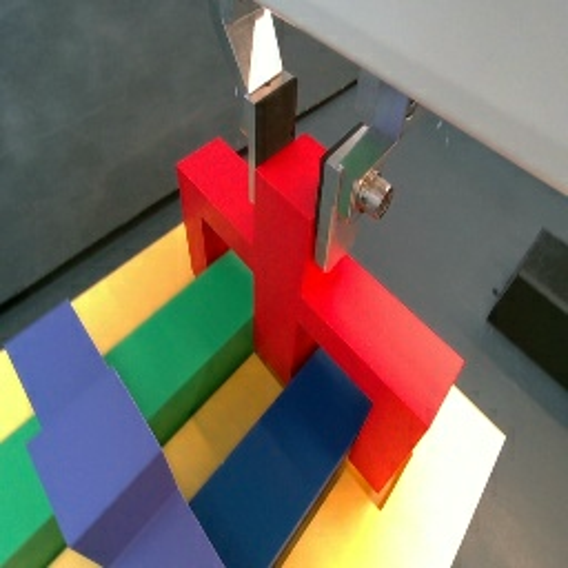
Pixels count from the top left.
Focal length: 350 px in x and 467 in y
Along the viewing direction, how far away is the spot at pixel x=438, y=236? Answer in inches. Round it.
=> Estimated at 14 in.
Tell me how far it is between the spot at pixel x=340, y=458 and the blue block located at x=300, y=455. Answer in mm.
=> Around 19 mm.
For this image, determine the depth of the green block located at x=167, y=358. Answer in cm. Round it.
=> The depth is 18 cm.
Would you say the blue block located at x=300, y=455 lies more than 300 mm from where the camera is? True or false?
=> False
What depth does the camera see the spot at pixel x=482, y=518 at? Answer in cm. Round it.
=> 23 cm or so.
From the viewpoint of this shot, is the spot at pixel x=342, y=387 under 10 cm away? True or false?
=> False
